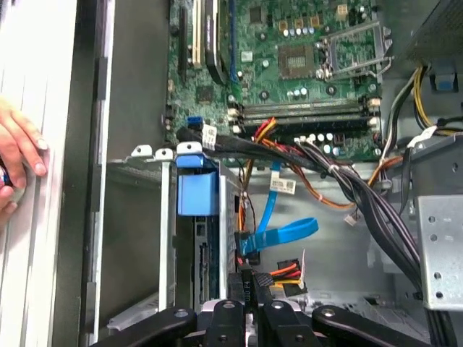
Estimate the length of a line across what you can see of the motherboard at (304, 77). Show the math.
True span ~ 24.7 cm
Endpoints: (169, 71), (380, 81)
Span in the image = sqrt((380 - 169)**2 + (81 - 71)**2) = 211 px
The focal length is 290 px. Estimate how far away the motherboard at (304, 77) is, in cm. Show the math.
Distance = focal length * true span / span in the image = 290 * 24.7 / 211 = 33.9 cm
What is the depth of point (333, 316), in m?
0.10
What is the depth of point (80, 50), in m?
0.20
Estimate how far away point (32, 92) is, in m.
0.42
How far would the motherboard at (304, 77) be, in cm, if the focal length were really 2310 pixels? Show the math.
Distance = focal length * true span / span in the image = 2310 * 24.7 / 211 = 270.4 cm
